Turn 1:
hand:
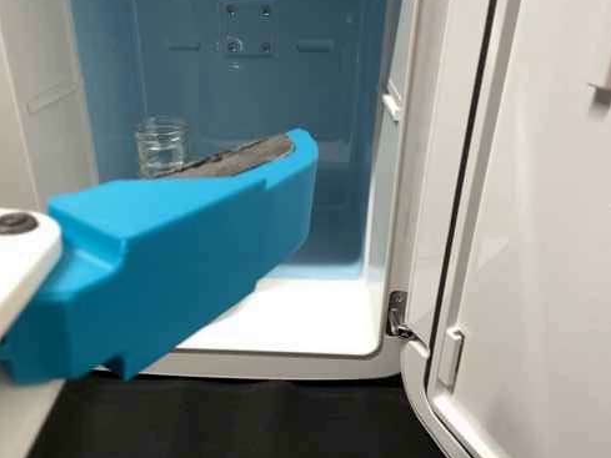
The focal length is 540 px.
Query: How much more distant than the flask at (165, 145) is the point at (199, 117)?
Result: It's 6.5 in deeper.
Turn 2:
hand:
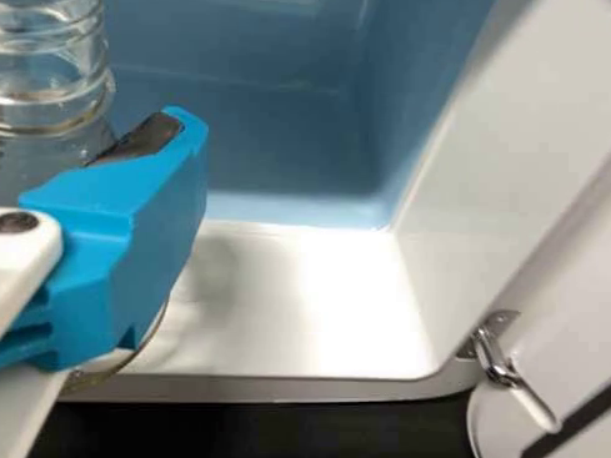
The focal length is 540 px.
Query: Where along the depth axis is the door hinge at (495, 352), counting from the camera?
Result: About 8.4 in from the camera.
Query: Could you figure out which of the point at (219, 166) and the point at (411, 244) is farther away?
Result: The point at (219, 166), by depth.
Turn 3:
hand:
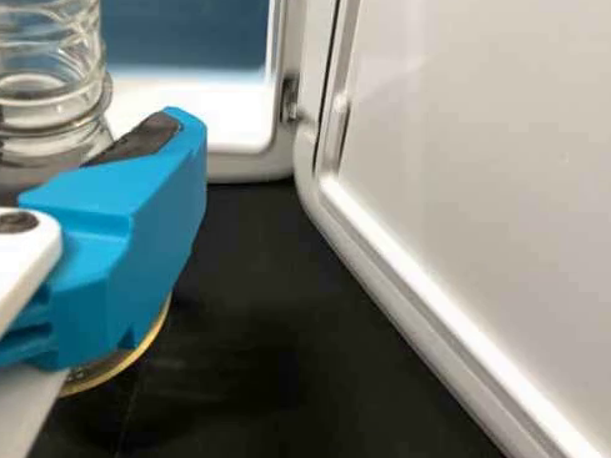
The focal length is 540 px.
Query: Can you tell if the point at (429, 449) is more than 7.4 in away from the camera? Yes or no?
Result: Yes.
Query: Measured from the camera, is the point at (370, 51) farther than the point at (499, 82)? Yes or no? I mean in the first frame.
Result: Yes.
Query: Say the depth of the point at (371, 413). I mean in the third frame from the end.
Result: I'd say 14.4 in.
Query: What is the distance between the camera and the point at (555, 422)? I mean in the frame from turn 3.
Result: Depth: 7.9 in.
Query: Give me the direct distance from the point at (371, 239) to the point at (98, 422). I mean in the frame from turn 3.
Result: Somewhere around 6.0 in.
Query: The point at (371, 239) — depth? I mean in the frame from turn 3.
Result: Approximately 11.1 in.
